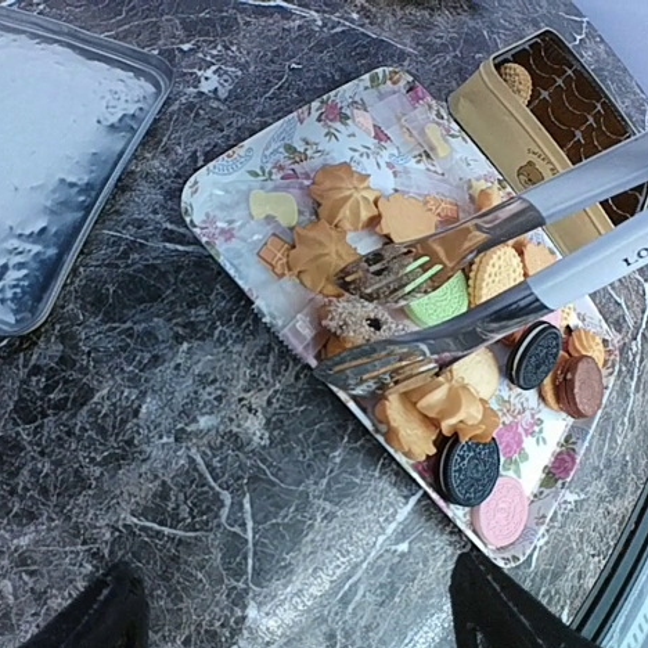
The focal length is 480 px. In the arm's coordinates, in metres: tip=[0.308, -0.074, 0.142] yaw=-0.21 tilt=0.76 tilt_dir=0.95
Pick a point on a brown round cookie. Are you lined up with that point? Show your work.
Brown round cookie: pixel (580, 384)
Spot straight below the gripper: (202, 519)
Gap right in the picture: about 0.243 m
Gap up in the picture: about 0.066 m
Picture right, in the arm's axes = (cos(yaw), sin(yaw)) = (cos(-0.21), sin(-0.21)) = (0.978, -0.208)
Picture up, in the arm's axes = (-sin(yaw), cos(yaw)) = (0.208, 0.978)
Move = gap right * picture right + gap up * picture up = 0.243 * (0.978, -0.208) + 0.066 * (0.208, 0.978) = (0.251, 0.014) m
Goal = tip + move = (0.308, -0.074) + (0.251, 0.014) = (0.559, -0.060) m
Length of the move = sqrt(0.251^2 + 0.014^2) = 0.251 m
Lined up (within 0.02 m)? 0.251 >= 0.02, so no
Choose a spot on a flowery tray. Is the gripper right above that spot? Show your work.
Flowery tray: pixel (371, 123)
Spot straight below the gripper: (202, 519)
Gap right in the picture: about 0.100 m
Gap up in the picture: about 0.238 m
Picture right, in the arm's axes = (cos(yaw), sin(yaw)) = (cos(-0.21), sin(-0.21)) = (0.978, -0.208)
Picture up, in the arm's axes = (-sin(yaw), cos(yaw)) = (0.208, 0.978)
Move = gap right * picture right + gap up * picture up = 0.100 * (0.978, -0.208) + 0.238 * (0.208, 0.978) = (0.147, 0.212) m
Goal = tip + move = (0.308, -0.074) + (0.147, 0.212) = (0.455, 0.138) m
Length of the move = sqrt(0.147^2 + 0.212^2) = 0.258 m
Lined up (within 0.02 m)? 0.258 >= 0.02, so no
